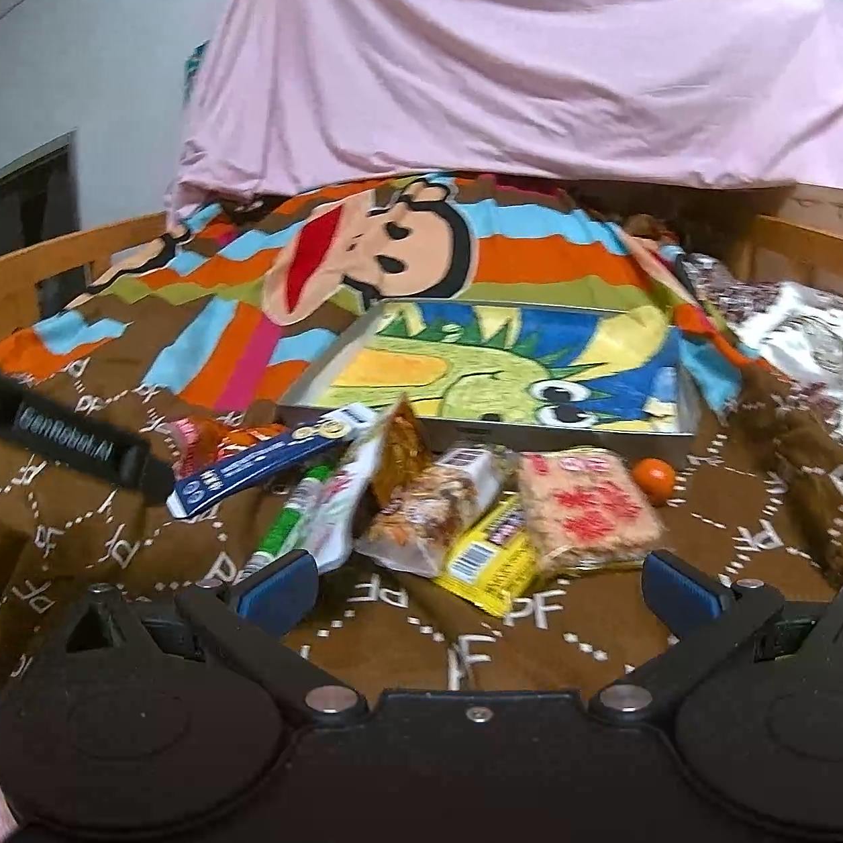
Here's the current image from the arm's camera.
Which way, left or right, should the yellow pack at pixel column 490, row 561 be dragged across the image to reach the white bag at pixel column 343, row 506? left
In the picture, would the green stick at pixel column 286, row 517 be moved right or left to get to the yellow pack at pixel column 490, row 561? right
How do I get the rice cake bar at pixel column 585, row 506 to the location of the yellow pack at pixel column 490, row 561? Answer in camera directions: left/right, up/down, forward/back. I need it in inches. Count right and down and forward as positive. (-2, 1, 0)
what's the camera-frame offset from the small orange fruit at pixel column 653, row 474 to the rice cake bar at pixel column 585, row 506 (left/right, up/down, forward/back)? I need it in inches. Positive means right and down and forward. (-2, 1, -1)
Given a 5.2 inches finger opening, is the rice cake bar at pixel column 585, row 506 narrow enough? Yep
